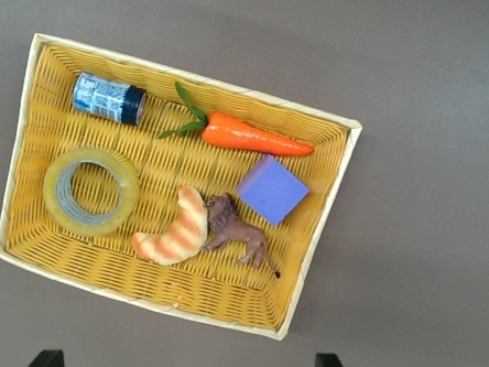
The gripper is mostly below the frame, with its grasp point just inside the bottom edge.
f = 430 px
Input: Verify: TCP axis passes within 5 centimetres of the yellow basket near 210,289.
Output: Nope.
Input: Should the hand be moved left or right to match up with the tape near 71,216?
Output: left
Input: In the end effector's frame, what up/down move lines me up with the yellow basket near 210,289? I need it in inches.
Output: down: 4.0
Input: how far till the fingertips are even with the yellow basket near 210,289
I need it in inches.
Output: 16.3
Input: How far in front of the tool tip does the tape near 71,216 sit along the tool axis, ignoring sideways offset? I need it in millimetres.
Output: 381
